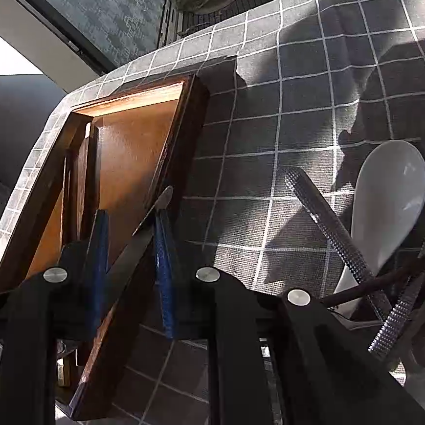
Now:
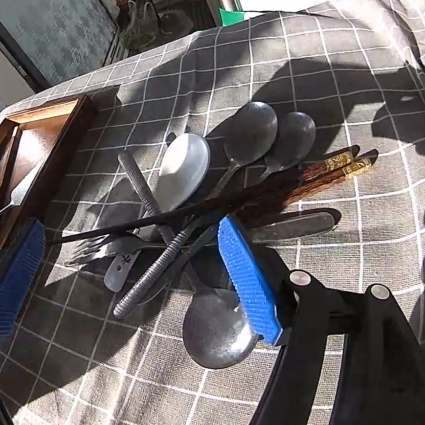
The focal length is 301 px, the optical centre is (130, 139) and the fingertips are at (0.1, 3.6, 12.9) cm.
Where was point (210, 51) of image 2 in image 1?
[354, 9]
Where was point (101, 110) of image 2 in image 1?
[215, 94]
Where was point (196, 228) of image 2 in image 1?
[421, 287]
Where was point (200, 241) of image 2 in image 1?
out of view
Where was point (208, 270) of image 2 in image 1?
out of view
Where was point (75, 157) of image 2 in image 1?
[192, 169]
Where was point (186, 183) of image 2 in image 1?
[397, 218]
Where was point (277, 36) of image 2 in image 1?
out of view
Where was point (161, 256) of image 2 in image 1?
[375, 338]
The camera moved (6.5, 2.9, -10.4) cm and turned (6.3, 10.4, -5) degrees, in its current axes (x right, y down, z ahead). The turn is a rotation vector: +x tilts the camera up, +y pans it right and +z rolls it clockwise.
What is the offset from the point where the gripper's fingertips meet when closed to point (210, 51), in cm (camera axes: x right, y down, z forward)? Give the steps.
Match in image 1: (354, 9)
Lens distortion: too large to triangulate
Depth ~ 32.2 cm
Right of the camera ~ 9.0 cm
Down from the camera ~ -9.9 cm
Offset = (right, down, depth) - fingertips = (9.0, -9.9, 32.2) - (0.1, 3.6, 12.9) = (8.9, -13.5, 19.3) cm
If I closed now, would that point be between the fingertips? no
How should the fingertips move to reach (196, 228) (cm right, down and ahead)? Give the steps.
Match in image 1: (421, 287)
Lens distortion: too large to triangulate
Depth ~ 19.4 cm
Right of the camera ~ 4.4 cm
Down from the camera ~ 6.0 cm
Offset = (right, down, depth) - fingertips = (4.4, 6.0, 19.4) - (0.1, 3.6, 12.9) = (4.3, 2.4, 6.5) cm
If I closed now, would that point be between the fingertips? no
